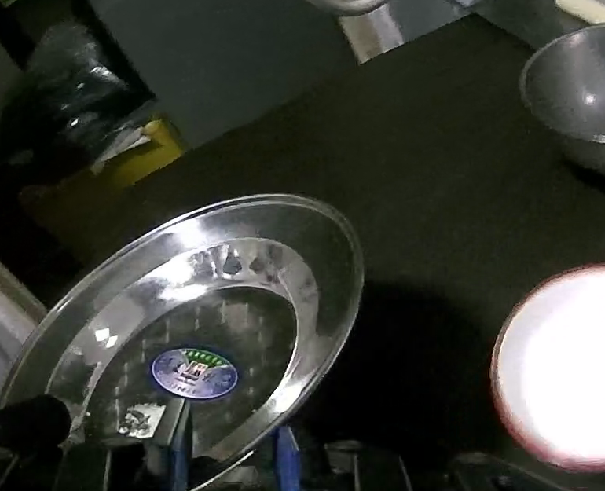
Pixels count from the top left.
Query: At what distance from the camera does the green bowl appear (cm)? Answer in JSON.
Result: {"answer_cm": null}
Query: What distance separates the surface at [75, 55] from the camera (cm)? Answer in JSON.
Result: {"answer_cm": 164.0}
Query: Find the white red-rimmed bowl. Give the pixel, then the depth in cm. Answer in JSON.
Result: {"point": [601, 362], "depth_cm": 20.2}
